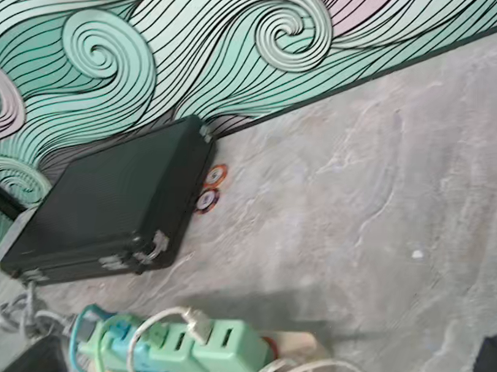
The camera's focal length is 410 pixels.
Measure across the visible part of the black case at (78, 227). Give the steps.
True span ≈ 30.9 cm
Edge pixels: (5, 254), (202, 183)
Span in pixels = √((202 - 5)² + (254 - 183)²) = 209 px
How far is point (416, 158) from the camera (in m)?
0.423
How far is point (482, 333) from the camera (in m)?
0.284
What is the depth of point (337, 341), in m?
0.332
